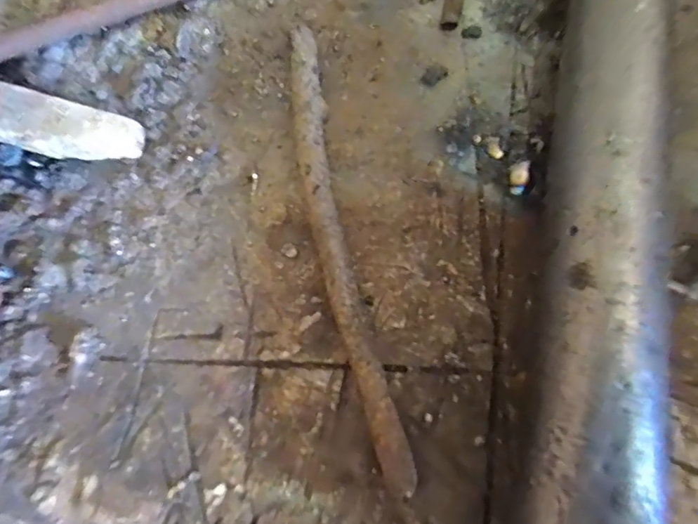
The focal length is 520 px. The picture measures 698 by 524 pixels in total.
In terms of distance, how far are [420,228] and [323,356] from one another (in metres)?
0.033

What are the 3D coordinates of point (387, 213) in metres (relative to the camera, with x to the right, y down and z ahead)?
(0.008, -0.010, 0.110)

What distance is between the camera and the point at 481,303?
4.13 inches

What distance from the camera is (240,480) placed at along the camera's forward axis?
0.310ft

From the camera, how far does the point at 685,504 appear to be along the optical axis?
9.3 cm

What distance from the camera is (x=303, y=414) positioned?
0.098 metres

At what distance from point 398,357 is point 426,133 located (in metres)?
0.050

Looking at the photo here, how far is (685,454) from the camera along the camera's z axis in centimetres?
9.6

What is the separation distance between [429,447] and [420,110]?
7.2 centimetres

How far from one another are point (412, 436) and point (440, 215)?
0.045 metres

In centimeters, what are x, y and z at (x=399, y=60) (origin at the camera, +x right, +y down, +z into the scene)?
(1.2, -4.7, 12.1)

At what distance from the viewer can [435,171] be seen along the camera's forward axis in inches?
4.47

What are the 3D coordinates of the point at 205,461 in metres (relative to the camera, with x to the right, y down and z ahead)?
(-0.026, 0.037, 0.095)

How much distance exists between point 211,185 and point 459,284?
5.7cm

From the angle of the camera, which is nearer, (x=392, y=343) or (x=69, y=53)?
(x=392, y=343)

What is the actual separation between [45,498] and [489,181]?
105 mm

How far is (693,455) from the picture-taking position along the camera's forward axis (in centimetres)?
9.5

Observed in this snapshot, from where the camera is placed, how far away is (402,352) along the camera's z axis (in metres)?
0.102

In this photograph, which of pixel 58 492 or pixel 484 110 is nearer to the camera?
pixel 58 492

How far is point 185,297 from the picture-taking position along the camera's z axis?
0.106 metres
